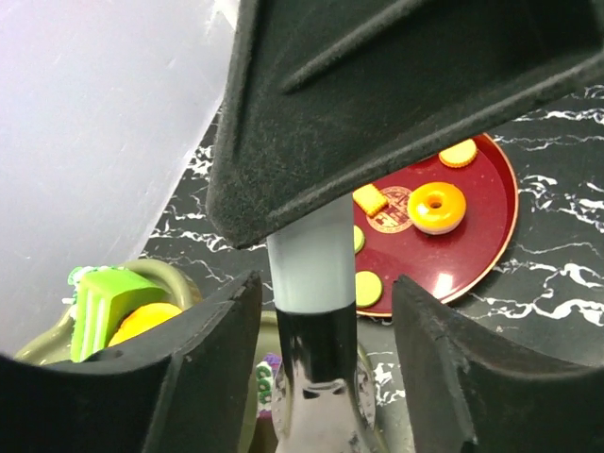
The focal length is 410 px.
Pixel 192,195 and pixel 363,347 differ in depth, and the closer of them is pixel 363,347.
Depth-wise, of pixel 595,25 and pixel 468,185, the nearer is pixel 595,25.
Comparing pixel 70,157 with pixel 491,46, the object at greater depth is pixel 70,157.
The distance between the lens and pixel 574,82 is 6 centimetres.
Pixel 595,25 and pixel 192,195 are 68 centimetres apart.
